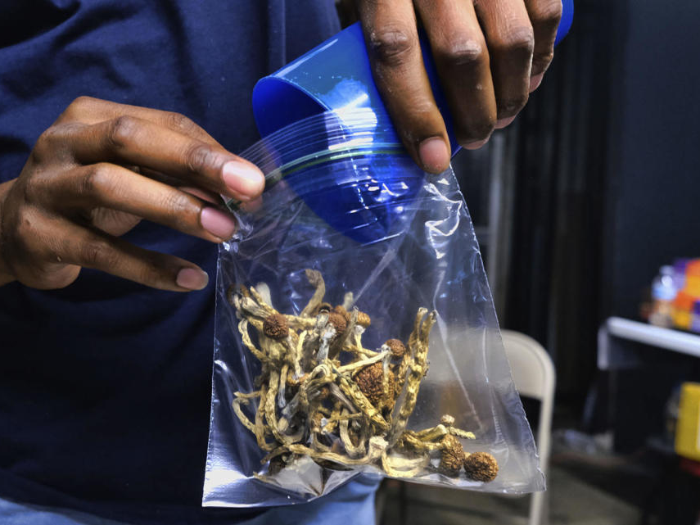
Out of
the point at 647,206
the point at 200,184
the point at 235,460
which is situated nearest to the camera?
the point at 200,184

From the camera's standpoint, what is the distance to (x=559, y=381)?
12.0ft

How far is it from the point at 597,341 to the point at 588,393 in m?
0.39

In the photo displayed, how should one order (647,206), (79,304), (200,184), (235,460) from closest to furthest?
1. (200,184)
2. (235,460)
3. (79,304)
4. (647,206)

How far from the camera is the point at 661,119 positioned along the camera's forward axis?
3.27 meters

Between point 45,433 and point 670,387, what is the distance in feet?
9.60

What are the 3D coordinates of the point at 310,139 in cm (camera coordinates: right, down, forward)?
(-3, -8, 33)

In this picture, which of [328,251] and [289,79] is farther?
[328,251]

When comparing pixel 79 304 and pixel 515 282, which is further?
pixel 515 282

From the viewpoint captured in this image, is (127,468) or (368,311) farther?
(127,468)

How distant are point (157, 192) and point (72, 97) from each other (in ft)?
0.97

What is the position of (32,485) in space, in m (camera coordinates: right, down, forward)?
(-0.32, 0.22, 0.50)

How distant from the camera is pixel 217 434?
1.26ft

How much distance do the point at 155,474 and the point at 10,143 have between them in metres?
0.36

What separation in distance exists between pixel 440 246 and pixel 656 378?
2.83 metres

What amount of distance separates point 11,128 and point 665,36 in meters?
3.77

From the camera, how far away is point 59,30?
491 mm

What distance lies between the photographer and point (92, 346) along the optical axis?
0.52 meters

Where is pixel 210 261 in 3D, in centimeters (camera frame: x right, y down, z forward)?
(-15, 0, 53)

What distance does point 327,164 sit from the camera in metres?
0.34

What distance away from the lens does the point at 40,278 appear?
0.36 metres

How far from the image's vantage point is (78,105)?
368 millimetres

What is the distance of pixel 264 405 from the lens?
0.37m
